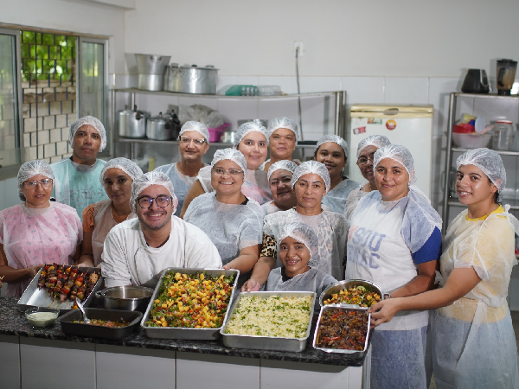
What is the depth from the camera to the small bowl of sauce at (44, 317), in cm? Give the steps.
Edges: (25, 314), (58, 316)
Real span across the line of sight ≈ 15.2 cm
Apparent span = √((58 - 25)² + (316 - 314)²) = 33 px
Focal length ≈ 570 px
Distance = focal length · real span / apparent span = 570 · 15.2 / 33 = 262.5 cm
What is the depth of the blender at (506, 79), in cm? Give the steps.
Edges: (507, 59), (504, 95)
Real span across the line of sight ≈ 34.4 cm
Apparent span = √((507 - 504)² + (95 - 59)²) = 36 px
Distance = focal length · real span / apparent span = 570 · 34.4 / 36 = 544.7 cm
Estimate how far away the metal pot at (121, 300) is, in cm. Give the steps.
Edges: (95, 294), (150, 300)
Real span across the line of sight ≈ 26.3 cm
Apparent span = √((150 - 95)² + (300 - 294)²) = 55 px
Distance = focal length · real span / apparent span = 570 · 26.3 / 55 = 272.6 cm
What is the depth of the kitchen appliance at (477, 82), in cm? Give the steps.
Edges: (461, 89), (489, 89)
Real span across the line of sight ≈ 27.6 cm
Apparent span = 489 - 461 = 28 px
Distance = focal length · real span / apparent span = 570 · 27.6 / 28 = 561.9 cm
